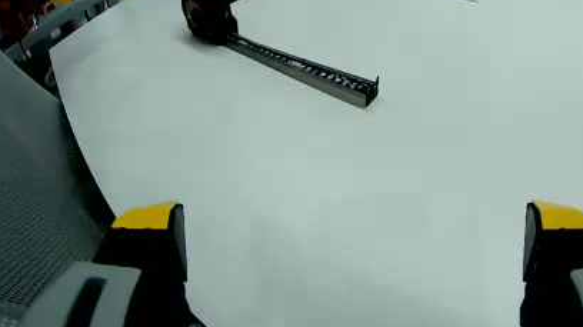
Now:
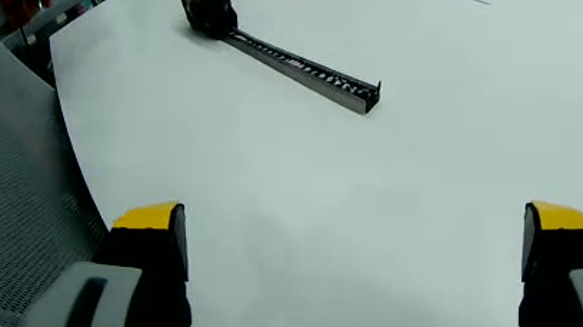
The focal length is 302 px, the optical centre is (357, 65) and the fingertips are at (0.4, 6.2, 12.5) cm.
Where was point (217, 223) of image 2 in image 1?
[221, 224]
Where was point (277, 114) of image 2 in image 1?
[282, 112]
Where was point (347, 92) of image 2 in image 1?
[347, 88]
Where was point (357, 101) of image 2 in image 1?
[357, 96]
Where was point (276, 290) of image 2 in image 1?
[279, 292]
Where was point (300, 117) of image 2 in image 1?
[304, 113]
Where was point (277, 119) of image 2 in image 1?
[282, 115]
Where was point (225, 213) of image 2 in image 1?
[227, 214]
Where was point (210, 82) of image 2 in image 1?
[215, 84]
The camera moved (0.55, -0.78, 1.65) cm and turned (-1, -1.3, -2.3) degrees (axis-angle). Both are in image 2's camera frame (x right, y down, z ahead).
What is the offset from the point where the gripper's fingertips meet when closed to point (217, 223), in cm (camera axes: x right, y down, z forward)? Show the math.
Same point in image 1: (221, 224)
Lens distortion: too large to triangulate
Estimated depth ≈ 18.7 cm
Right of the camera ≈ -10.5 cm
Down from the camera ≈ 11.9 cm
Offset = (right, down, depth) − fingertips = (-10.5, 11.9, 18.7) − (0.4, 6.2, 12.5) = (-10.9, 5.7, 6.2) cm
If I closed now, would that point be between the fingertips? no
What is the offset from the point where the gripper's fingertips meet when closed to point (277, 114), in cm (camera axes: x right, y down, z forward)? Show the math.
Same point in image 1: (282, 112)
Lens distortion: too large to triangulate
Estimated depth ≈ 28.0 cm
Right of the camera ≈ -7.7 cm
Down from the camera ≈ 4.7 cm
Offset = (right, down, depth) − fingertips = (-7.7, 4.7, 28.0) − (0.4, 6.2, 12.5) = (-8.1, -1.5, 15.5) cm
If I closed now, would that point be between the fingertips? no
